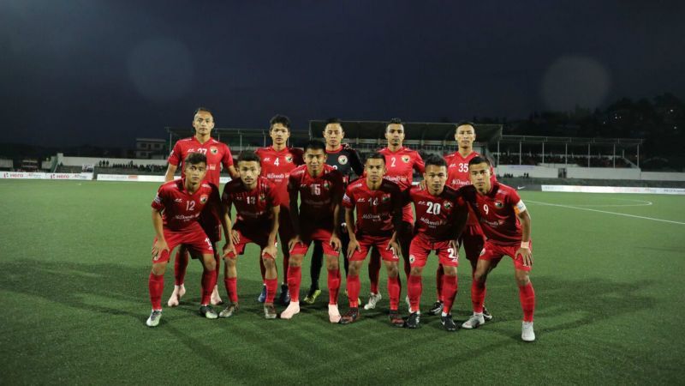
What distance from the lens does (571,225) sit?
1293cm

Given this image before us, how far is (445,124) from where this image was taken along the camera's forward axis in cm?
3797

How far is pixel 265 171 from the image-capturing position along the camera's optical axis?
17.6 feet

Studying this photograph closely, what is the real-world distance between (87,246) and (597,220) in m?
15.5

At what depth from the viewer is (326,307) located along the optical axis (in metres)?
4.91

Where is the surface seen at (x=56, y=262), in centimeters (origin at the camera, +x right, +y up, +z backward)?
(-464, -113, -658)

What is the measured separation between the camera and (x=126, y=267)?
653cm

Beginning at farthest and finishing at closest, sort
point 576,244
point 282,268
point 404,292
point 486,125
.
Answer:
1. point 486,125
2. point 576,244
3. point 282,268
4. point 404,292

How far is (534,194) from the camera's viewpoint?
3092 centimetres

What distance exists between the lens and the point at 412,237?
5.14 meters

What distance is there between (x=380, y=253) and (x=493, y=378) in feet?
6.27

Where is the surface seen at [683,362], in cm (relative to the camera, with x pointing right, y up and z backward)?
(283, -140, -337)

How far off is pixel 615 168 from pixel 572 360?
165 ft

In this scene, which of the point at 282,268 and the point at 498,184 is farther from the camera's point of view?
the point at 282,268

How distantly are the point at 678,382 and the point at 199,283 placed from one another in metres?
5.37

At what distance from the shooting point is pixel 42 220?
11.2 meters

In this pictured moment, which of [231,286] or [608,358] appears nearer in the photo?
[608,358]

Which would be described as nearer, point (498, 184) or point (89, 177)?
point (498, 184)

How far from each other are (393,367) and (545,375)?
115 cm

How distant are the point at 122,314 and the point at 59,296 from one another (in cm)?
116

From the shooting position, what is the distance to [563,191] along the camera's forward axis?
35125 mm

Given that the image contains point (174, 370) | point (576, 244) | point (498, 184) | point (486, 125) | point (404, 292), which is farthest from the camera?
point (486, 125)

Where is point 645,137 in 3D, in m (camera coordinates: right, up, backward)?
(48.53, 8.86, -65.19)
